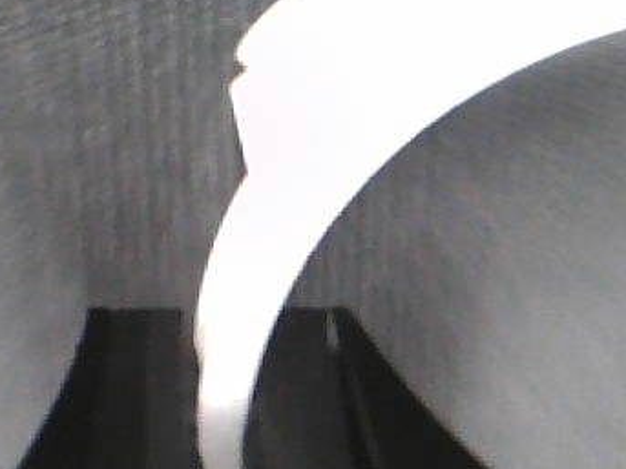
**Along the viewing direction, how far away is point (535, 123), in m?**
Close to 0.132 m.

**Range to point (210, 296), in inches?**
I'd say 4.5 in.

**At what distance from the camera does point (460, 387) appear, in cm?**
Its depth is about 14.8 cm.

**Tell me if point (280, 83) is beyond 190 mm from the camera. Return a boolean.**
false

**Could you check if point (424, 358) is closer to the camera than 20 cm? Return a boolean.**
true

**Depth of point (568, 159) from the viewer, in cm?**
Approximately 13.4 cm.

